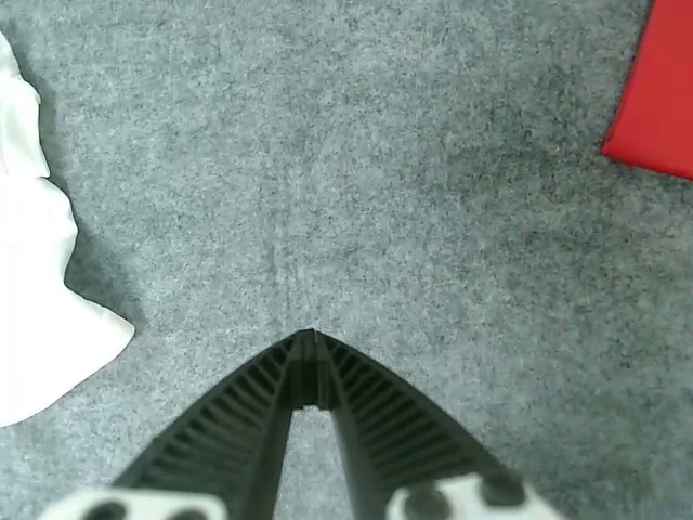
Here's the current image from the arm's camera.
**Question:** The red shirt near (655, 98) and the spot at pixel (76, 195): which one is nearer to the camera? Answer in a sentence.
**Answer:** Measured from the camera, the closer of the red shirt near (655, 98) and the spot at pixel (76, 195) is the red shirt near (655, 98).

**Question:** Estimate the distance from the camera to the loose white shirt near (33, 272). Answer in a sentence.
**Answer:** The distance from the camera to the loose white shirt near (33, 272) is 9.9 inches.

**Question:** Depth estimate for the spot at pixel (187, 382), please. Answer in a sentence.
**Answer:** Seen from the camera, the spot at pixel (187, 382) lies at a depth of 10.7 inches.

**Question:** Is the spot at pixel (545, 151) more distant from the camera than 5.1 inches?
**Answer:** yep

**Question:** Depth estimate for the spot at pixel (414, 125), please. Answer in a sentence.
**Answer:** The scene depth at the spot at pixel (414, 125) is 9.9 inches.

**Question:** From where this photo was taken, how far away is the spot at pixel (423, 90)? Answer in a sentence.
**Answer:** From the viewpoint of this photo, the spot at pixel (423, 90) is 9.8 inches away.

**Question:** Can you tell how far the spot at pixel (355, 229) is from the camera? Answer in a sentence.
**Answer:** The spot at pixel (355, 229) has a depth from the camera of 10.1 inches.

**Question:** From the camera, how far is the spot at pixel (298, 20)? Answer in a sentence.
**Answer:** The distance from the camera to the spot at pixel (298, 20) is 10.0 inches.

